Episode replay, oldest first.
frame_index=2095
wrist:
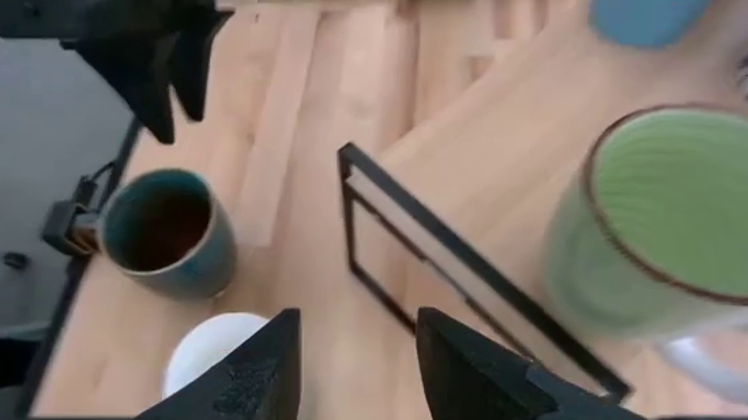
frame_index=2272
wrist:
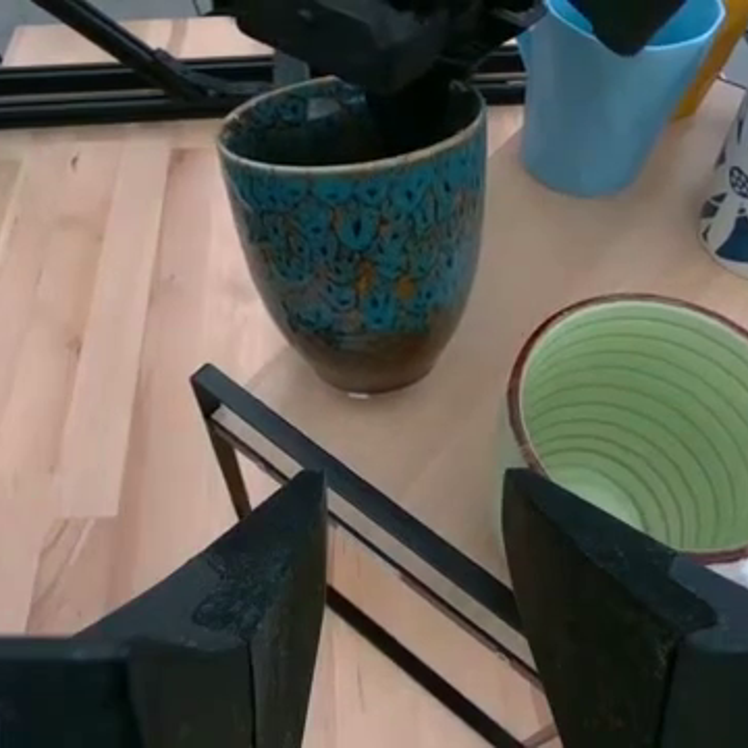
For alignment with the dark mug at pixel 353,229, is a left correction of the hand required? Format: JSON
{"result": true}

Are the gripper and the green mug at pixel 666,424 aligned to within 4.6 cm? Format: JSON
{"result": false}

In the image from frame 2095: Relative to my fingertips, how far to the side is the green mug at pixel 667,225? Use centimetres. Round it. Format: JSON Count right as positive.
{"right_cm": 16}

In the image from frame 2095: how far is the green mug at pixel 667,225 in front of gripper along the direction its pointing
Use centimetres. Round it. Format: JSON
{"result_cm": 11}

